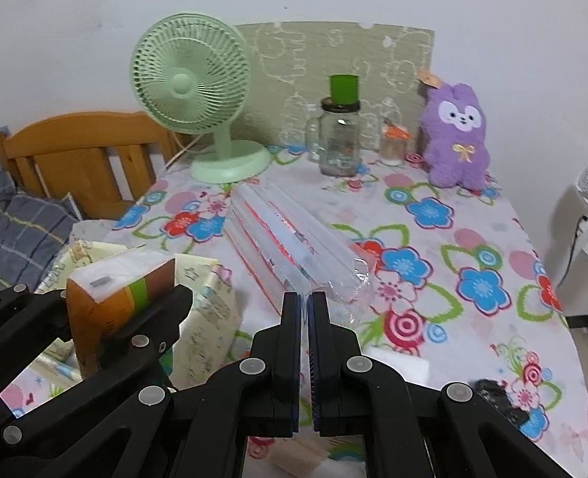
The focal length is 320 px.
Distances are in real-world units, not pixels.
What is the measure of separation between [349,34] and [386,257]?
0.45 m

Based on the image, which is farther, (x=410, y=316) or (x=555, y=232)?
(x=555, y=232)

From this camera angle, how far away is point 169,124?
506mm

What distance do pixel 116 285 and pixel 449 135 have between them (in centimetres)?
58.2

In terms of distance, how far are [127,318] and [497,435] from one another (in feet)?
0.40

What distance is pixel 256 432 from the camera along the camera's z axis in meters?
0.07

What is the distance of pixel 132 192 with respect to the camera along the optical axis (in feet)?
2.83

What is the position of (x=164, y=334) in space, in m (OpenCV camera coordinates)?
(-0.053, 0.039, 0.119)

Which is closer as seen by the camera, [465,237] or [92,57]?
[465,237]

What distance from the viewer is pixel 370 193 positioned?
541mm

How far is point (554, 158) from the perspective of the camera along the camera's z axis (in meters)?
0.58

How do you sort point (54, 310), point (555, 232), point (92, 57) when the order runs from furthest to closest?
point (555, 232), point (92, 57), point (54, 310)

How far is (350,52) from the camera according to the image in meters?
0.56

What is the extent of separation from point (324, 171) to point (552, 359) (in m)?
0.50

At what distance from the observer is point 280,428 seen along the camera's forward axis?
6.8 centimetres

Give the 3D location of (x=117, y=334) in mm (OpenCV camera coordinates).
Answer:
(-65, 36, 102)

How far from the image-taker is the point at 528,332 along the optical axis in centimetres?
29.7
